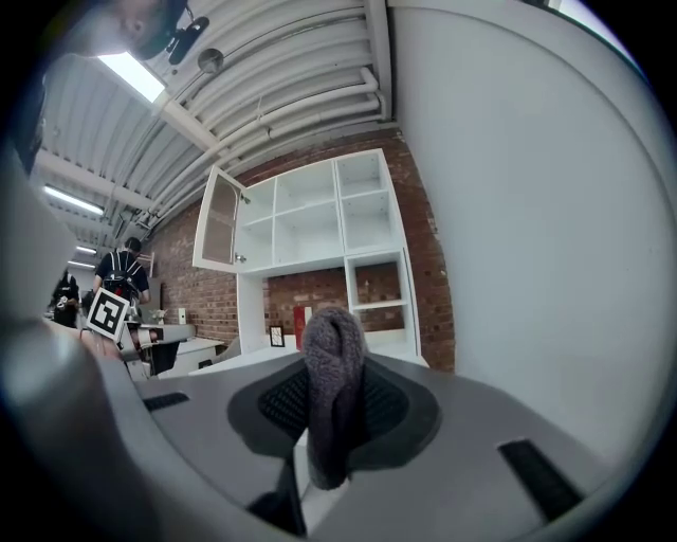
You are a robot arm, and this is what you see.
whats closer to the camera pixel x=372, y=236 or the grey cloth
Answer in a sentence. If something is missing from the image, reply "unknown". Of pixel x=372, y=236 and the grey cloth, nearest the camera position is the grey cloth.
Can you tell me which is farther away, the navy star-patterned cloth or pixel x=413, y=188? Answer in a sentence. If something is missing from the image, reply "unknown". unknown
